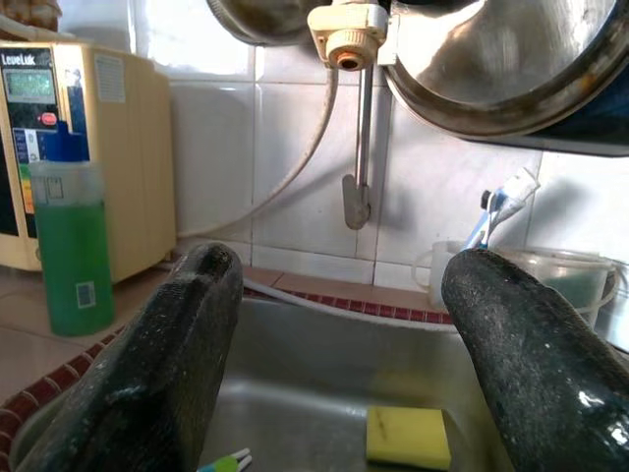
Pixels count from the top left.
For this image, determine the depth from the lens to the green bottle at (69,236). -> Approx. 374mm.
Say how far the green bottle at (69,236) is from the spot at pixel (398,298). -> Approx. 394mm.
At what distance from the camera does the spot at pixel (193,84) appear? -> Approx. 579mm.
